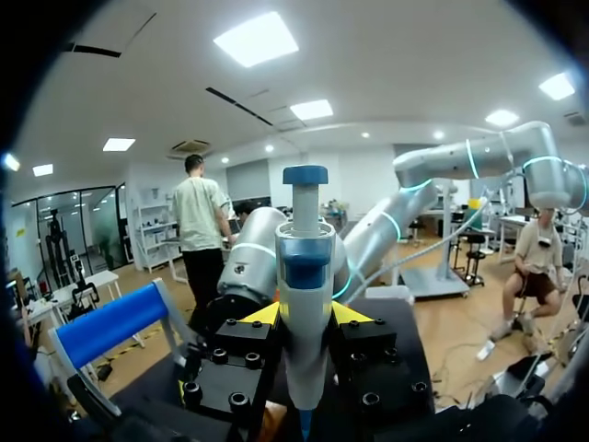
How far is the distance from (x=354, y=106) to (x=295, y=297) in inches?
134.26

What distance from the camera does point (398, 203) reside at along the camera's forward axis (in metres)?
0.445

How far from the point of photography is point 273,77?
1.747 meters

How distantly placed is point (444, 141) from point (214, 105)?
5432 mm

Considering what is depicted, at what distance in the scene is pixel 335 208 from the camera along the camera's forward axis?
407.3 centimetres

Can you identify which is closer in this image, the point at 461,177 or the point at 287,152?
the point at 461,177

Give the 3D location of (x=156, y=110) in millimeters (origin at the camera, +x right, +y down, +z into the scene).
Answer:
(-1962, -1610, 1681)

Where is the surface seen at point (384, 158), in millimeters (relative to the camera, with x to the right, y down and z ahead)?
(2188, -1933, 4739)

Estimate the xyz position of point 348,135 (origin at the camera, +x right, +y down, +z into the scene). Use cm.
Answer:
(102.5, -215.5, 402.3)

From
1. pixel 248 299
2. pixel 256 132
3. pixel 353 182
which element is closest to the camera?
pixel 248 299

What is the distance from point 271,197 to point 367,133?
3316 mm

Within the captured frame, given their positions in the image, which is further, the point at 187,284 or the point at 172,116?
the point at 187,284

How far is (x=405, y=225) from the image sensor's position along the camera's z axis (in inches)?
16.88

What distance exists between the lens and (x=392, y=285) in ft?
5.863

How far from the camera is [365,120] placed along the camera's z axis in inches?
126.48

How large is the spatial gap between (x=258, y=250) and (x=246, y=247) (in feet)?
0.068

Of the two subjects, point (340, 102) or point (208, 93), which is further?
point (340, 102)

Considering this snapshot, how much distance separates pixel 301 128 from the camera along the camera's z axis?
3.575m

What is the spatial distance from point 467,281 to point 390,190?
3533 millimetres

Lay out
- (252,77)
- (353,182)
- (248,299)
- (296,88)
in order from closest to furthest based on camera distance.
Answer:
(248,299) < (252,77) < (296,88) < (353,182)

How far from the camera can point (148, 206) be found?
11.279 ft

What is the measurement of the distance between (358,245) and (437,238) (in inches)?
197.86

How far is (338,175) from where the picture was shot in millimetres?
5118
